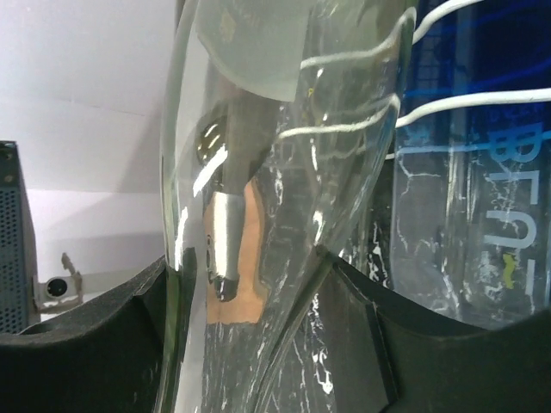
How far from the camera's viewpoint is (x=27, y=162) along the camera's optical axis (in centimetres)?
69.1

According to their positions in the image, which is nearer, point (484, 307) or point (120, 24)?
point (484, 307)

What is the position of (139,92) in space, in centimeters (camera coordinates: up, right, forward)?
(16.3, -19.6, 52.5)

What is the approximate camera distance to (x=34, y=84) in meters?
0.477

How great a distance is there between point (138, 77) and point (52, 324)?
485mm

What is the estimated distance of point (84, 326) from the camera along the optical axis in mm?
71

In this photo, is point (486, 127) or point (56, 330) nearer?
point (56, 330)

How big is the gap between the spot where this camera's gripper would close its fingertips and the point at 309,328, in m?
0.283

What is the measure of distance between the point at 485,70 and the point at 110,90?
46.0cm

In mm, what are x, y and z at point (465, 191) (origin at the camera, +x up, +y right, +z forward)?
(10, 128, 258)

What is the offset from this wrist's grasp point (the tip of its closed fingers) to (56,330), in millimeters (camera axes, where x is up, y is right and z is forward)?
(-3, -31, -82)

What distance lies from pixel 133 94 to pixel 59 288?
307mm

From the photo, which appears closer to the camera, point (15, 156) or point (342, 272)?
point (342, 272)

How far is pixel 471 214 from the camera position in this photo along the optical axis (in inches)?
10.03

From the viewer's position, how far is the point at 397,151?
0.309 meters

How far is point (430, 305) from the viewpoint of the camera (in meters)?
0.280

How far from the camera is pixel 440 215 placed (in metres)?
0.275

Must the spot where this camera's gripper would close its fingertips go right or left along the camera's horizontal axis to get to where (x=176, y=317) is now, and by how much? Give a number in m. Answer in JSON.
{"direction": "left", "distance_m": 0.023}

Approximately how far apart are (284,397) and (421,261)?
26.2 centimetres

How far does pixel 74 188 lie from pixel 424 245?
0.821 m

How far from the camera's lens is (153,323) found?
0.099 meters

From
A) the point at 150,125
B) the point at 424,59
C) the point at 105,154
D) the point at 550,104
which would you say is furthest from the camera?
the point at 105,154

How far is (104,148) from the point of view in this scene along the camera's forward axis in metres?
0.676

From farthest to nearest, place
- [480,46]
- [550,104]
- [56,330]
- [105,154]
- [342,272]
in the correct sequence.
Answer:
1. [105,154]
2. [480,46]
3. [550,104]
4. [342,272]
5. [56,330]

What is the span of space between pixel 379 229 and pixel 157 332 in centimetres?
25.3

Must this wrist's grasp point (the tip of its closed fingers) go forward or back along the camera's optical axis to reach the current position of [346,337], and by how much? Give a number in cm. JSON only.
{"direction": "back", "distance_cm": 4.6}

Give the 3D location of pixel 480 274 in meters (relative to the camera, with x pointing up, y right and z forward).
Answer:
(-0.044, 0.133, 0.248)
